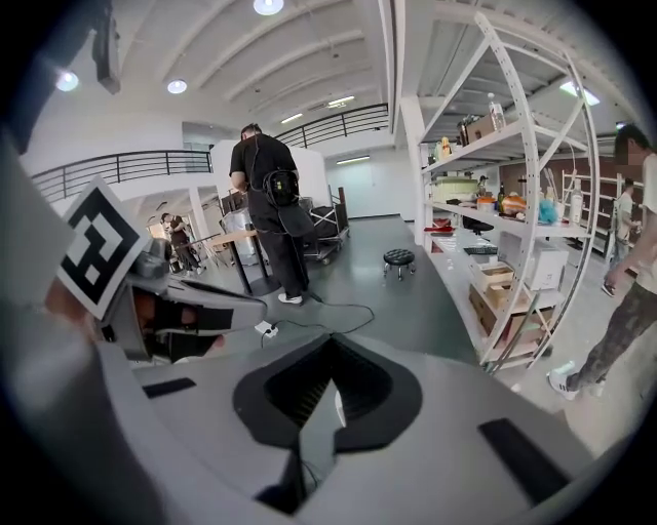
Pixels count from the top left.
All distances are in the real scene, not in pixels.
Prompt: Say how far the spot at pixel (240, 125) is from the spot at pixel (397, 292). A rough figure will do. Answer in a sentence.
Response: That's roughly 792 cm.

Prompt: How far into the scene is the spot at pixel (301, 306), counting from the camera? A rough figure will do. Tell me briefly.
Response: Estimated at 141 cm.

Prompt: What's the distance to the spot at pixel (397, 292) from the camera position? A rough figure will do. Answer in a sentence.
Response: Its depth is about 133 cm.

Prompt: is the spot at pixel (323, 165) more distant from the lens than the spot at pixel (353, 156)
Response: No

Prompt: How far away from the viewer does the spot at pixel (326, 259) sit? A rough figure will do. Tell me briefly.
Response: Around 217 cm.

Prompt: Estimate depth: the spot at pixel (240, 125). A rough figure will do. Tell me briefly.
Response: 471 cm or so.

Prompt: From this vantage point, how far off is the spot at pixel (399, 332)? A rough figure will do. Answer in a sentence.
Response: I'd estimate 93 cm.

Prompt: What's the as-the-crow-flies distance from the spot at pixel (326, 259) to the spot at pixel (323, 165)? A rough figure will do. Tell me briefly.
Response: Roughly 227 cm.

